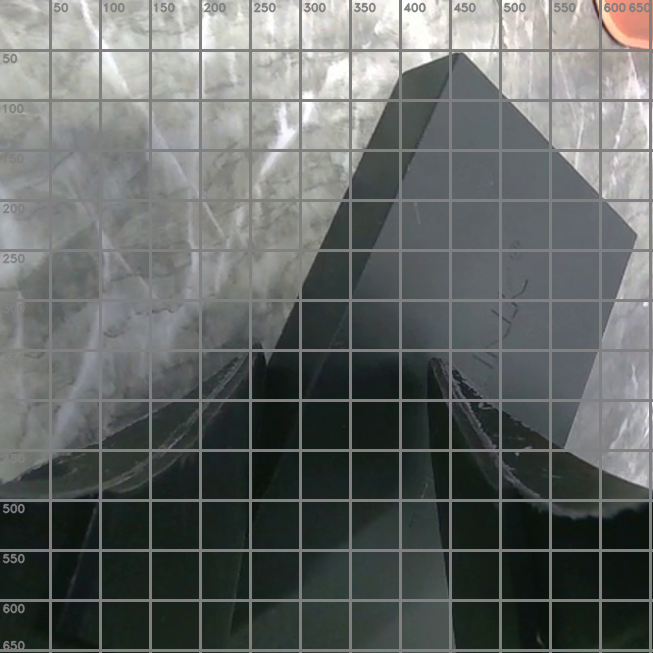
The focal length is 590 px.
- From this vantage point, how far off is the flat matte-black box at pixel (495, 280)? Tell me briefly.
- Roughly 16.7 cm from the viewpoint.
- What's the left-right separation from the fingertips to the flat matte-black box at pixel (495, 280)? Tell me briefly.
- 4.0 cm to the right, more or less.
